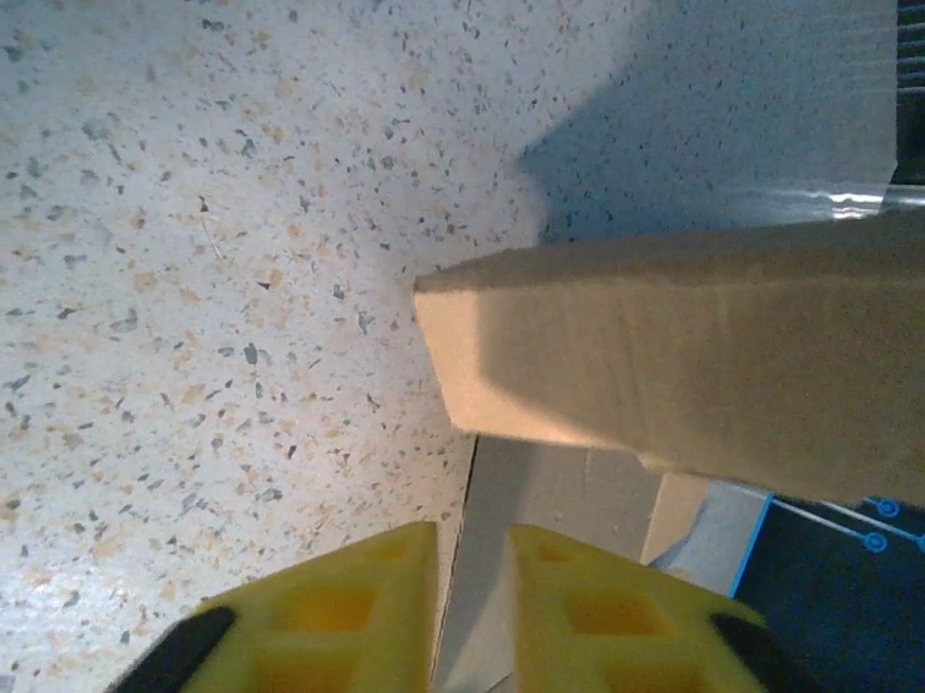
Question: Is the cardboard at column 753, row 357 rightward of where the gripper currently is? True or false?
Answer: true

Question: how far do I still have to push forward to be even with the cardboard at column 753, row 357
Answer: ~0.3 inches

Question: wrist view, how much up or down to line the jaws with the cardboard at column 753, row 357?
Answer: up: 1.3 inches

